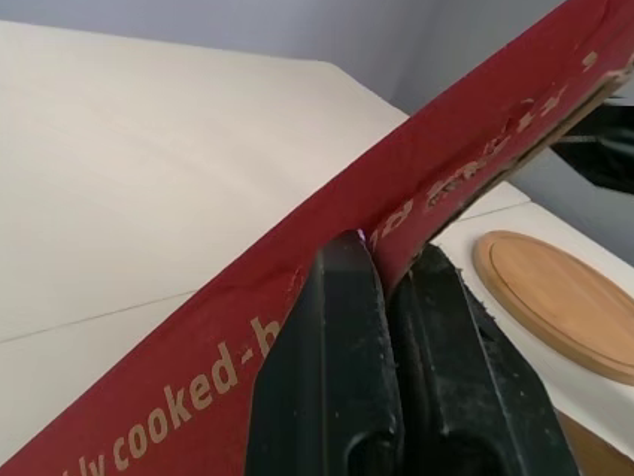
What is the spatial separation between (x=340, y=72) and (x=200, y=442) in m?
0.890

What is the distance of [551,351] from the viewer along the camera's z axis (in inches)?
18.30

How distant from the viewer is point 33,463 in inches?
5.89

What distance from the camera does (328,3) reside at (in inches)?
34.51

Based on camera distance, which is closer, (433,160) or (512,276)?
(433,160)

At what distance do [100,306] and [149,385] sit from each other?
19.7cm

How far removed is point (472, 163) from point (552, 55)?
1.9 cm

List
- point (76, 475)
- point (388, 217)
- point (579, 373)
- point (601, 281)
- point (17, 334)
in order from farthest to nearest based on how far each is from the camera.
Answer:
point (601, 281) > point (579, 373) > point (17, 334) > point (76, 475) > point (388, 217)

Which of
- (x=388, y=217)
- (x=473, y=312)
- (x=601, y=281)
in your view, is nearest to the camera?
(x=473, y=312)

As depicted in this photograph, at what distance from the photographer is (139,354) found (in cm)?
12.8

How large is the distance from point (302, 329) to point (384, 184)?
37mm

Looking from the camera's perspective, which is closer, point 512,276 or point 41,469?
point 41,469

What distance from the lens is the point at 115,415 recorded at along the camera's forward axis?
131mm

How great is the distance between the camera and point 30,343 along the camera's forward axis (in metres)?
0.271

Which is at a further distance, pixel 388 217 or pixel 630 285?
pixel 630 285

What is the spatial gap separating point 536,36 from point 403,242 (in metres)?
0.037

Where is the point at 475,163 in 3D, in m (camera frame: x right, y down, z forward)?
(0.023, -0.011, 0.086)

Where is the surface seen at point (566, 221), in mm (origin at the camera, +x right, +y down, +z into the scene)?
(331, -22, 777)

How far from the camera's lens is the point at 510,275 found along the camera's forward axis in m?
0.526

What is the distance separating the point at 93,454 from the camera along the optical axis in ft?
0.442

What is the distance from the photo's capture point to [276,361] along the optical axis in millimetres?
67

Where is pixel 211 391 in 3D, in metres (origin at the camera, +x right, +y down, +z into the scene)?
(-0.020, 0.029, 0.115)

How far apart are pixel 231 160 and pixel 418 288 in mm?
448
